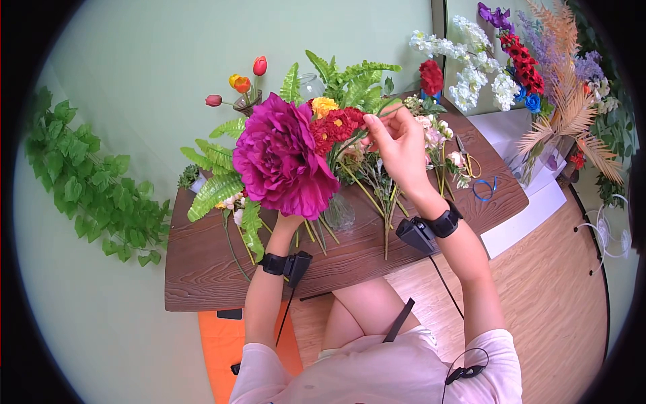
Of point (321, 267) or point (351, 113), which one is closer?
point (351, 113)

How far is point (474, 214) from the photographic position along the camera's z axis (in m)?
0.415

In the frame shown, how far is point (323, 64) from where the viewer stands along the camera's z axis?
272 mm

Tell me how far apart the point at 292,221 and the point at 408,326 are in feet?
1.415

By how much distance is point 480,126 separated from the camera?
72.5 centimetres

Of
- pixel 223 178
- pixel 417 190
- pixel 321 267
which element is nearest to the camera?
pixel 417 190

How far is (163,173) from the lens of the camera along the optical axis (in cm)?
79.0

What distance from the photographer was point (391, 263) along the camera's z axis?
16.43 inches

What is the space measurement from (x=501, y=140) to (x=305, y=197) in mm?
995

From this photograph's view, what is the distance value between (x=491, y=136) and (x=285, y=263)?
1.017 meters

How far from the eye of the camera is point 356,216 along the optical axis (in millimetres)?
495

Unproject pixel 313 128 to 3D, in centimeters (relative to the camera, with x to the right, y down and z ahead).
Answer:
(-1.9, -8.7, 23.0)

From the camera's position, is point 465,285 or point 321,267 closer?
point 465,285

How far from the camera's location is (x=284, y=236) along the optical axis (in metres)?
0.345

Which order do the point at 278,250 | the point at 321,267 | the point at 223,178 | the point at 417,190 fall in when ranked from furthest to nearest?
the point at 321,267 > the point at 278,250 > the point at 223,178 > the point at 417,190

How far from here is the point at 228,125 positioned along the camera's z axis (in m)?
0.275

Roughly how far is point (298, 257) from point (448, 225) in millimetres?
255

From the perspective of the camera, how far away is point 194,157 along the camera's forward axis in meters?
0.206

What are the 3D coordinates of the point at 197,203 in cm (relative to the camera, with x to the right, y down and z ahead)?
(-18.8, 0.1, 25.0)

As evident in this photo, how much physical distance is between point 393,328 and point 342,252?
247 millimetres

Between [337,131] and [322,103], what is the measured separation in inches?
1.90

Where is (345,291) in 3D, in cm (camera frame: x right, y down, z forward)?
(4.4, 25.2, 54.9)
